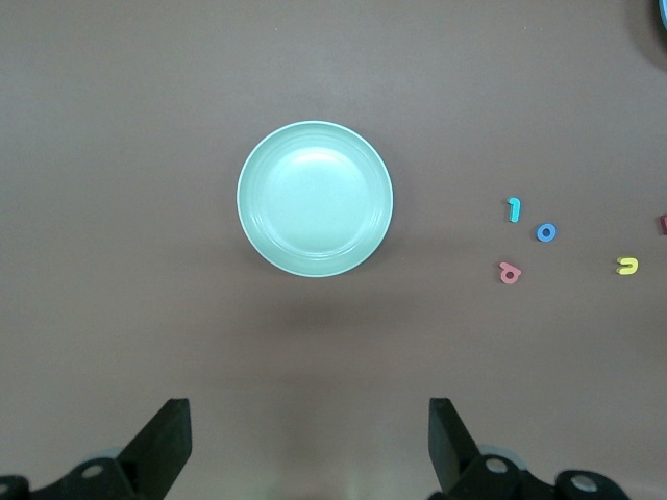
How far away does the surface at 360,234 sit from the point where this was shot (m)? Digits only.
0.537
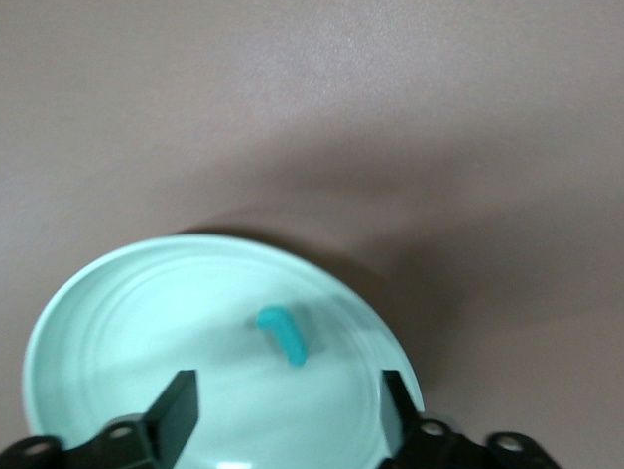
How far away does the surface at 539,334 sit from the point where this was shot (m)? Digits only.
0.184
